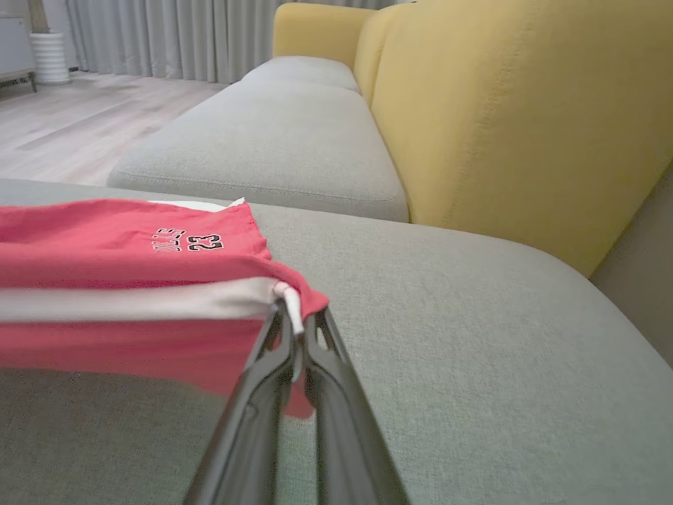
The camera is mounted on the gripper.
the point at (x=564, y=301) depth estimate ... 37.3 centimeters.
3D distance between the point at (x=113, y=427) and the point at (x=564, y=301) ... 41.1 centimeters.
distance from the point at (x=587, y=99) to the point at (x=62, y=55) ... 363.3 centimeters.
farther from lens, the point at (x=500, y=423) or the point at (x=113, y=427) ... The point at (x=500, y=423).
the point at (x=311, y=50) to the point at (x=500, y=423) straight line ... 281.0 centimeters.
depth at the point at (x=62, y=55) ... 264.5 centimeters.
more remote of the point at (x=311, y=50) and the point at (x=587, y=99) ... The point at (x=311, y=50).
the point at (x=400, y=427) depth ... 20.9 centimeters.
